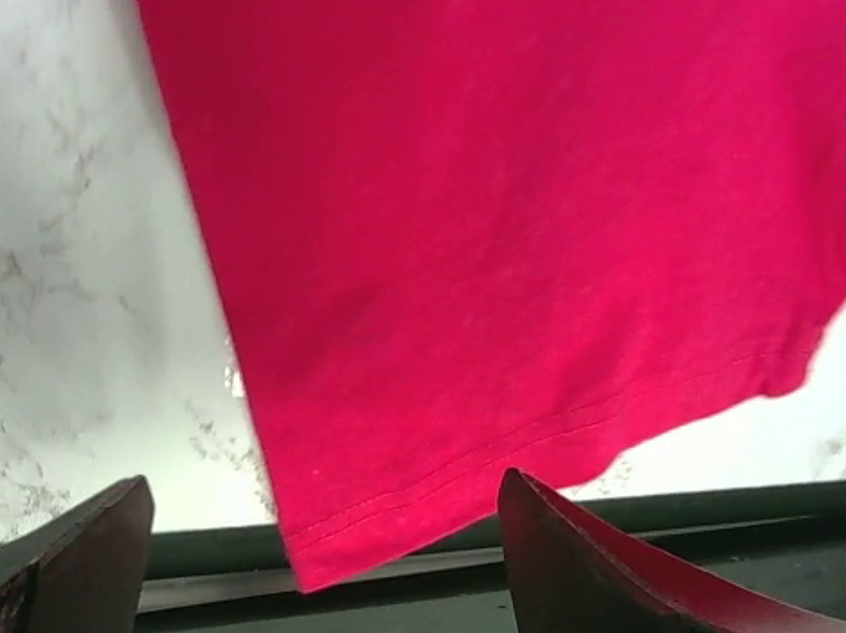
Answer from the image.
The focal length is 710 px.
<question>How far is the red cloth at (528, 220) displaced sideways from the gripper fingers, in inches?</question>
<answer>right 2.0 in</answer>
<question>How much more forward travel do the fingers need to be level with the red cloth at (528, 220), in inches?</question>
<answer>about 2.5 in</answer>
